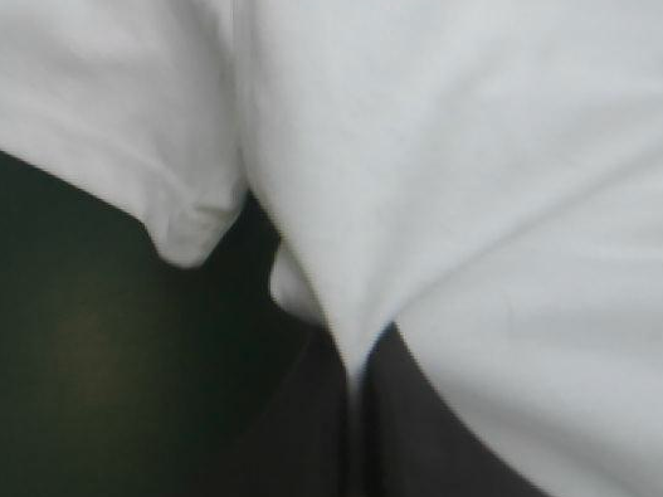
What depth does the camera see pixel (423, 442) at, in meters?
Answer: The distance between the lens and pixel (423, 442) is 0.078 meters.
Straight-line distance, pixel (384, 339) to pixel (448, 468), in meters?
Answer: Between pixel (384, 339) and pixel (448, 468), the distance is 0.037 meters.
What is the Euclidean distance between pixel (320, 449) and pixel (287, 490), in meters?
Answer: The Euclidean distance from pixel (320, 449) to pixel (287, 490) measures 0.010 meters.
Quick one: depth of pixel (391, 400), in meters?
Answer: From the viewpoint of this photo, pixel (391, 400) is 0.088 meters away.
